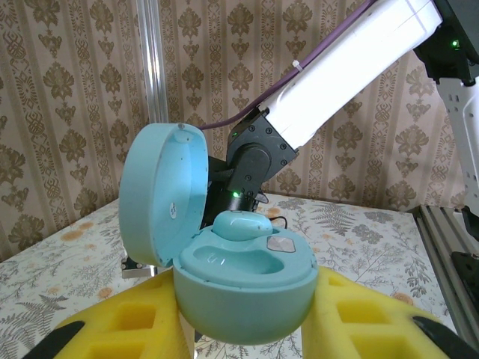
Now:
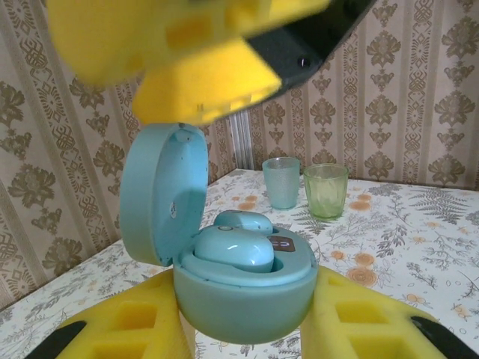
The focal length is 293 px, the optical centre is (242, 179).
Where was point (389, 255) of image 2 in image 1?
hidden
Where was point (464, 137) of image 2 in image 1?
[355, 160]
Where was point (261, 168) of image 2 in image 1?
hidden
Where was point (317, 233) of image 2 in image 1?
hidden
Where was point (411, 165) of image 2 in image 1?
[314, 182]
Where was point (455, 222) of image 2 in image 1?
[344, 234]
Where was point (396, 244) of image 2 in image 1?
hidden
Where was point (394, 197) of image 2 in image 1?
[298, 211]
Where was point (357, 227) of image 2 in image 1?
hidden
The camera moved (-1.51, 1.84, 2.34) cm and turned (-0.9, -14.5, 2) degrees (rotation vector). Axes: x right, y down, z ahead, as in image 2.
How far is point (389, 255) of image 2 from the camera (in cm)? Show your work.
Match in image 1: hidden, so can't triangulate
Depth: about 43.8 cm
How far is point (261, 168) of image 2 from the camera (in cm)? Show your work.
Match in image 1: hidden, so can't triangulate
Depth: about 93.7 cm
